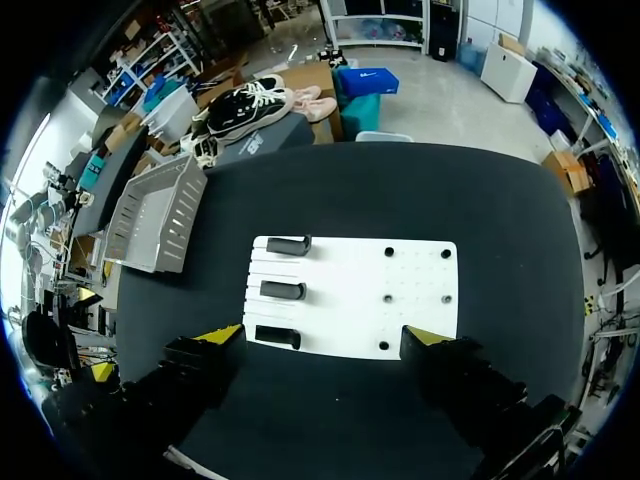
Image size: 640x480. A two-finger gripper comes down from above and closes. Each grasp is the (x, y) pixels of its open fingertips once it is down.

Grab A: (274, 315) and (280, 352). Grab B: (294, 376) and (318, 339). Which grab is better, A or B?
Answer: A

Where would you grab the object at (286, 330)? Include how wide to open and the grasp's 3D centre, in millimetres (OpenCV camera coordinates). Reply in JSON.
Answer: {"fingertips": [[281, 349], [284, 319]], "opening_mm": 43, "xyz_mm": [-56, 111, 263]}

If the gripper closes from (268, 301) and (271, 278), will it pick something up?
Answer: Yes

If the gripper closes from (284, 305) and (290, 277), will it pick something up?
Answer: Yes

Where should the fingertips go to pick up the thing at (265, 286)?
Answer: [[286, 307], [289, 276]]

